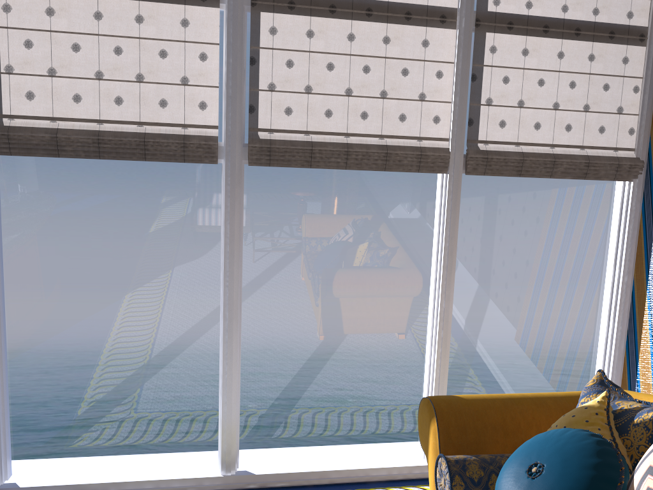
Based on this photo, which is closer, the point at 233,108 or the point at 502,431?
the point at 502,431

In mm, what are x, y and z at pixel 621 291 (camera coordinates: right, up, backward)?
(2127, -307, -4254)

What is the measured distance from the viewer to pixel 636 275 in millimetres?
4219

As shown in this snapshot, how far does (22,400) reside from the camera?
857 inches

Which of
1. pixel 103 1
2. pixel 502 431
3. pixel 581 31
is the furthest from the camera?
pixel 581 31

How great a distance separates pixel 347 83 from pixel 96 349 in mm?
21967

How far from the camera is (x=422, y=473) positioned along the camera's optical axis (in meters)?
4.10

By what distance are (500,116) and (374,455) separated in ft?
23.1

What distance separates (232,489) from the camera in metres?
3.89

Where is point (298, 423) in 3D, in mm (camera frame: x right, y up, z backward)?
(-1829, -7808, -25552)

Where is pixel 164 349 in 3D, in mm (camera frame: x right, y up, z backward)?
(-7304, -4114, -23685)

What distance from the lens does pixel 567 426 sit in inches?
81.3

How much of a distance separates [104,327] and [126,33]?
21.5 metres

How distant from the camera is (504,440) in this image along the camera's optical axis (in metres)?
2.42

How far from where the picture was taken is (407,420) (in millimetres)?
26515

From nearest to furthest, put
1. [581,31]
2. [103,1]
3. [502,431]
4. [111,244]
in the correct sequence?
[502,431] → [103,1] → [581,31] → [111,244]

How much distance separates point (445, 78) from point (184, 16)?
1719 mm

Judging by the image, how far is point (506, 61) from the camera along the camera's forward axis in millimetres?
3860

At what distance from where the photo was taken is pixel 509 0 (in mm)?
3808

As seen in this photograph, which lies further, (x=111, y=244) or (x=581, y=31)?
(x=111, y=244)

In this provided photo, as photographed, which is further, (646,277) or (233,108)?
(646,277)

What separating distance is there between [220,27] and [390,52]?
26772mm

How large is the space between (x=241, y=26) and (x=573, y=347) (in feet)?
88.1
